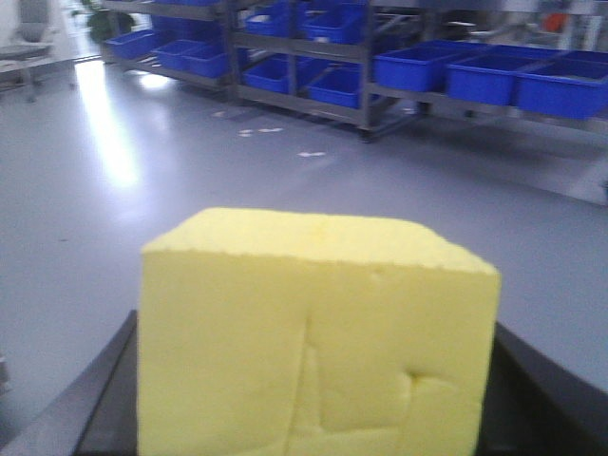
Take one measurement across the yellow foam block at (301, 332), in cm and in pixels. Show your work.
Physical size ≈ 6.0 cm
Opposite edges: (138, 332), (493, 332)
Size in the image = 493 - 138 = 355 px
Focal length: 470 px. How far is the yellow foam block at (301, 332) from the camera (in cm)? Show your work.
Distance = focal length × physical size / size in the image = 470 × 6.0 / 355 = 7.9 cm
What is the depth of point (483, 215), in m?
2.09
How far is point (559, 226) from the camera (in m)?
1.99
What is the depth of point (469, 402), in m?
0.08
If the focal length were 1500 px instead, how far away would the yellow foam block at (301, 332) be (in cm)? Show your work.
Distance = focal length × physical size / size in the image = 1500 × 6.0 / 355 = 25.4 cm
